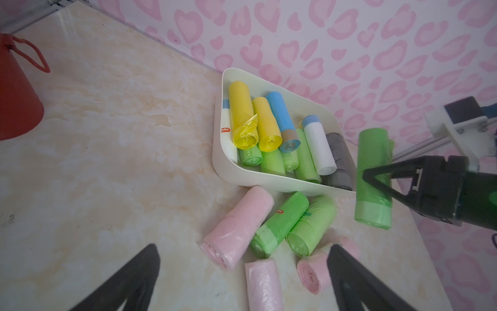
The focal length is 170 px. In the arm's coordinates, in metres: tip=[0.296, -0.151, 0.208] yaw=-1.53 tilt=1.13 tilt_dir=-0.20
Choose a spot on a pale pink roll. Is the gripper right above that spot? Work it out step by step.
Pale pink roll: pixel (226, 242)
Where the gripper would land: (178, 271)
Offset right in the picture: about 0.052 m
Offset up in the picture: about 0.032 m
Picture right, in the arm's axes = (cos(yaw), sin(yaw)) = (cos(-1.53), sin(-1.53)) = (0.041, -0.999)
Picture up, in the arm's axes = (-sin(yaw), cos(yaw)) = (0.999, 0.041)
Move = offset right * picture right + offset up * picture up = 0.052 * (0.041, -0.999) + 0.032 * (0.999, 0.041) = (0.034, -0.051) m
New position = tip + move = (0.296, -0.151) + (0.034, -0.051) = (0.330, -0.202) m
Distance to move = sqrt(0.034^2 + (-0.051)^2) = 0.061 m
Lined up (within 0.02 m)? 0.061 >= 0.02, so no
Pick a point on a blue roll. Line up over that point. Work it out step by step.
Blue roll: pixel (290, 144)
Where the gripper would land: (178, 271)
Offset right in the picture: about 0.174 m
Offset up in the picture: about 0.213 m
Picture right, in the arm's axes = (cos(yaw), sin(yaw)) = (cos(-1.53), sin(-1.53)) = (0.041, -0.999)
Picture up, in the arm's axes = (-sin(yaw), cos(yaw)) = (0.999, 0.041)
Move = offset right * picture right + offset up * picture up = 0.174 * (0.041, -0.999) + 0.213 * (0.999, 0.041) = (0.220, -0.165) m
New position = tip + move = (0.296, -0.151) + (0.220, -0.165) = (0.516, -0.316) m
Distance to move = sqrt(0.220^2 + (-0.165)^2) = 0.275 m
Lined up to begin with (within 0.02 m)? 0.275 >= 0.02, so no
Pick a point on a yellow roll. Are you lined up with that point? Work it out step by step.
Yellow roll: pixel (244, 120)
Where the gripper would land: (178, 271)
Offset right in the picture: about 0.061 m
Offset up in the picture: about 0.224 m
Picture right, in the arm's axes = (cos(yaw), sin(yaw)) = (cos(-1.53), sin(-1.53)) = (0.041, -0.999)
Picture up, in the arm's axes = (-sin(yaw), cos(yaw)) = (0.999, 0.041)
Move = offset right * picture right + offset up * picture up = 0.061 * (0.041, -0.999) + 0.224 * (0.999, 0.041) = (0.226, -0.052) m
New position = tip + move = (0.296, -0.151) + (0.226, -0.052) = (0.522, -0.203) m
Distance to move = sqrt(0.226^2 + (-0.052)^2) = 0.232 m
Lined up (within 0.02 m)? 0.232 >= 0.02, so no
